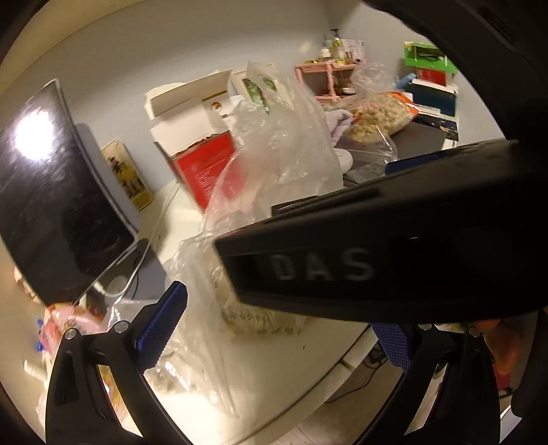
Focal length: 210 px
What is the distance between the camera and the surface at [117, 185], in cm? 24.3 cm
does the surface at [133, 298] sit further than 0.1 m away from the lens yes
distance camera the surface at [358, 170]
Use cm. 31.3 cm
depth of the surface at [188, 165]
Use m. 0.305 m
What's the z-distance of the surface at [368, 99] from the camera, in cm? 40.0 cm
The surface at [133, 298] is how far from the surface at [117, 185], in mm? 178 mm
